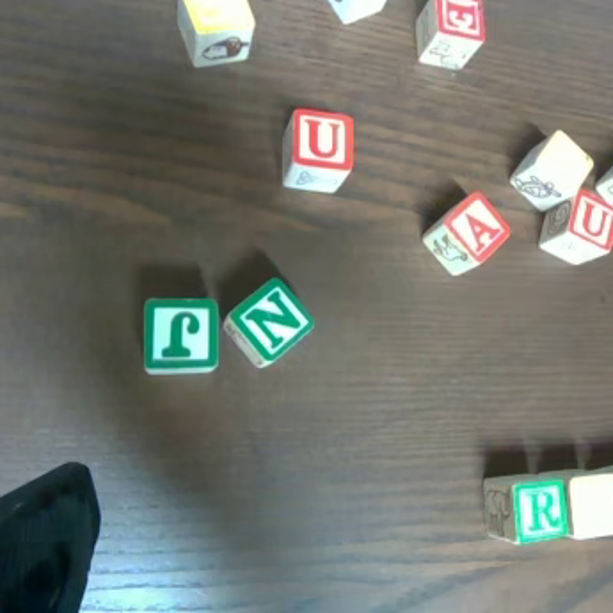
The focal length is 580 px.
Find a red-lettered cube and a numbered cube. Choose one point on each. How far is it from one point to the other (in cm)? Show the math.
Red-lettered cube: pixel (318, 151), depth ≈ 28.3 cm
Numbered cube: pixel (452, 18), depth ≈ 32.6 cm
Gap across the image ≈ 11.2 cm
Depth gap = 32.6 - 28.3 = 4.3 cm
Total distance = √(gap across the image² + depth gap²) = √(11.2² + 4.3²) = 12.0 cm
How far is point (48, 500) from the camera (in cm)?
8.3
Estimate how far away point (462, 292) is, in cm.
32.8
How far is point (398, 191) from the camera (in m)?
0.328
